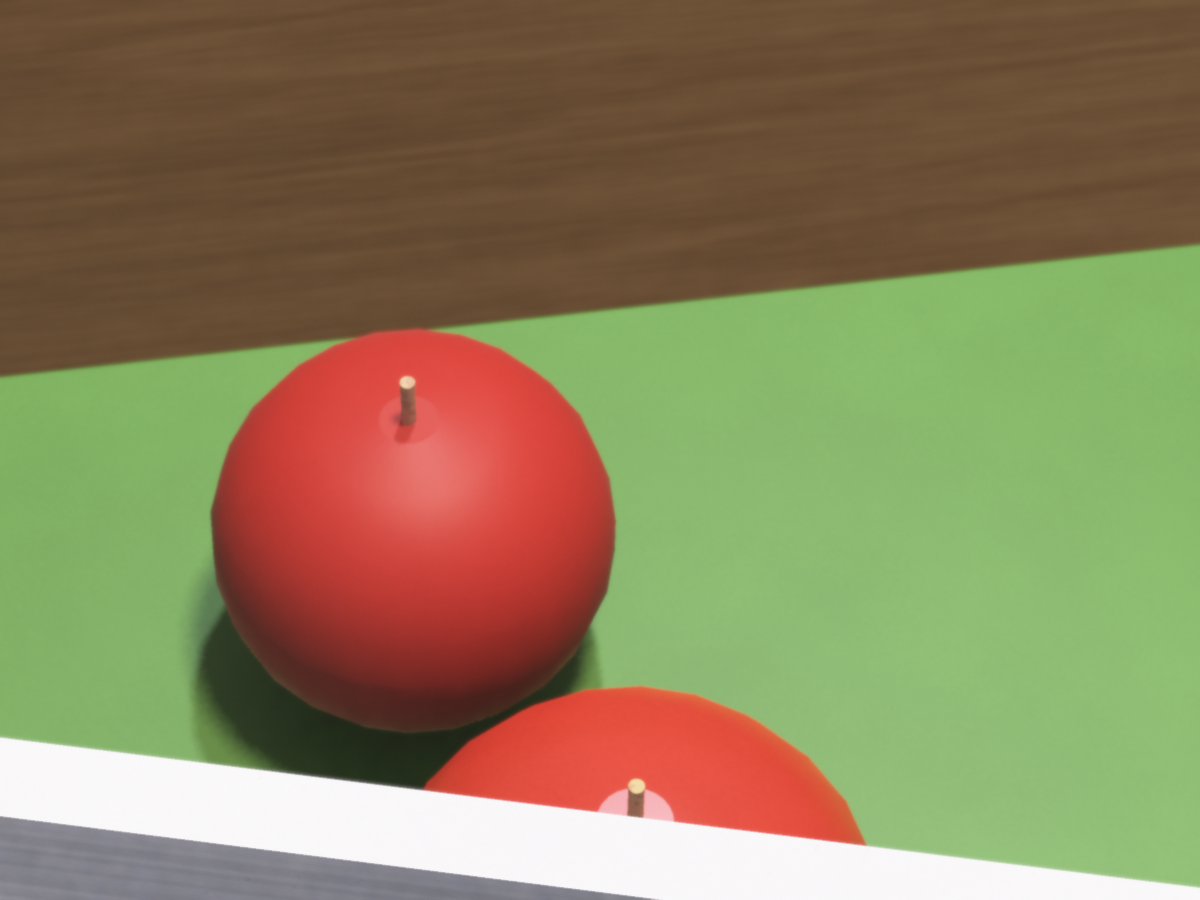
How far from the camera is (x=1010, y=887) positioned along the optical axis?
0.47 meters

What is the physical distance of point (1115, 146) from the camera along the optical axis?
1.06 meters

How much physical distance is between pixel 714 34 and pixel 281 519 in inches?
15.11

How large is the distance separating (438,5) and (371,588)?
1.191ft

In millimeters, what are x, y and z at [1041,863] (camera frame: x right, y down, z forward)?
(76, 71, 673)

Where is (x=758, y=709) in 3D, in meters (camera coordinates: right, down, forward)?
(0.028, 0.046, 0.690)

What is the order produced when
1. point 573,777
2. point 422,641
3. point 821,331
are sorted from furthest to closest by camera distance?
point 821,331, point 422,641, point 573,777

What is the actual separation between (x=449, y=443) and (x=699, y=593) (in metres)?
0.08

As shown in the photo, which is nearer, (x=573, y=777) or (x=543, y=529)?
(x=573, y=777)

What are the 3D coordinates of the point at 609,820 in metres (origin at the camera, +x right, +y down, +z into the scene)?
(0.001, 0.045, 0.479)

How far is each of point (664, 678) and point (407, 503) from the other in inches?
2.98

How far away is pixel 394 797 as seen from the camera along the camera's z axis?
0.48 meters

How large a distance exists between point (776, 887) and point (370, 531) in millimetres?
180

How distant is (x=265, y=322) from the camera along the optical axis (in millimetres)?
1069

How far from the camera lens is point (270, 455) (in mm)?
651

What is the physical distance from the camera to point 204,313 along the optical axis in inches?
41.81

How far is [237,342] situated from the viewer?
107.4 centimetres

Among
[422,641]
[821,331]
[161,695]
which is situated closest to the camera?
[422,641]

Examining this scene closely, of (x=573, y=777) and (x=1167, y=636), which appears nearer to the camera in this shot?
(x=573, y=777)

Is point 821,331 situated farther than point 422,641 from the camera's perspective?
Yes

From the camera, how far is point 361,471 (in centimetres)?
64.3

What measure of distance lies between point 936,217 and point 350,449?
45.6 centimetres

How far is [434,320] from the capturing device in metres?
1.08
